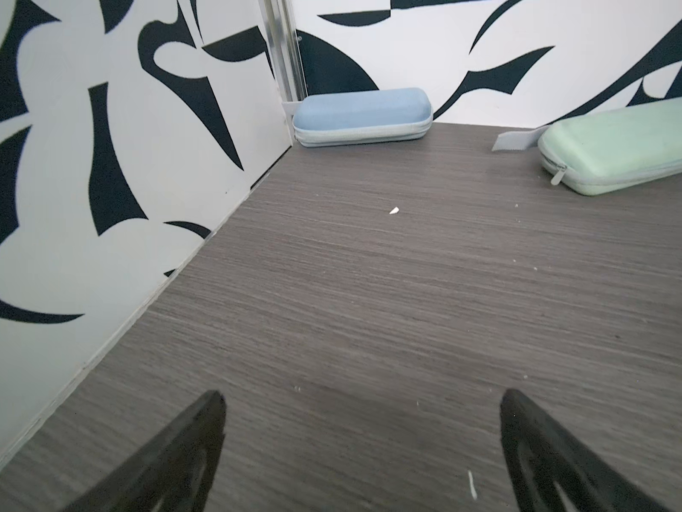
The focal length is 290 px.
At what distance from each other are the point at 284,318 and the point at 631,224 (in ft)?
0.99

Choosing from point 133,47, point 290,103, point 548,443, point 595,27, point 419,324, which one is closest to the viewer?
point 548,443

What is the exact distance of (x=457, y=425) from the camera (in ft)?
0.51

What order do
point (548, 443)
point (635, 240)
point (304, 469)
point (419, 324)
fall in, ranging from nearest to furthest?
1. point (548, 443)
2. point (304, 469)
3. point (419, 324)
4. point (635, 240)

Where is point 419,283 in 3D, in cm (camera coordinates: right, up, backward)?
(6.1, -1.9, -22.1)

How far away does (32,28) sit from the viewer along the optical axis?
0.647 ft

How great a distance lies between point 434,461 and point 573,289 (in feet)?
0.50

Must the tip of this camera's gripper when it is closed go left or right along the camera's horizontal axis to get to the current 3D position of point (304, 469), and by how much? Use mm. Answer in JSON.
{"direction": "left", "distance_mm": 22}

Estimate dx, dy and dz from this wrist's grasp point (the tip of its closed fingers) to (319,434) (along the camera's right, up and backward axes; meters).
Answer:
(-0.015, -0.044, -0.066)

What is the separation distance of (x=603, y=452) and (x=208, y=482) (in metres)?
0.18

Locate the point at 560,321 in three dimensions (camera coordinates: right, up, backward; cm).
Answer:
(14.7, -4.0, -18.6)

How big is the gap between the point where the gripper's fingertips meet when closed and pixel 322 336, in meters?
0.11

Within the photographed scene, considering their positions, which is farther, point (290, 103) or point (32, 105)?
point (290, 103)

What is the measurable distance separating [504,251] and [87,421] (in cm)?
31.4

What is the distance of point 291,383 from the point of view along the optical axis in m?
0.18

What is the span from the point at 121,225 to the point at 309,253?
6.78 inches

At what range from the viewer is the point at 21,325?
22.0 cm

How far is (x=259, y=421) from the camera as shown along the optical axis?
17.0 centimetres

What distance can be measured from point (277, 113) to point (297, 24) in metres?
0.12

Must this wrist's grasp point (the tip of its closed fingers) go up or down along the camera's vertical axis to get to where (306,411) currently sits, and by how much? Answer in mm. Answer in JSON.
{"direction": "down", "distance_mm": 36}

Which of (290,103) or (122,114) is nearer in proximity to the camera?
(122,114)

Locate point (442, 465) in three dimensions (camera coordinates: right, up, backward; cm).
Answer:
(5.1, -9.9, -14.5)

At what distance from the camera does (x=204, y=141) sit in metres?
0.33

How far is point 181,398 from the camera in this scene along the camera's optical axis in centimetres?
18.7

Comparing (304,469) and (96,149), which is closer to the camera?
(304,469)

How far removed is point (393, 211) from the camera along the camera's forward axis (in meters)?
0.28

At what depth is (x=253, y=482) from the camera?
151 millimetres
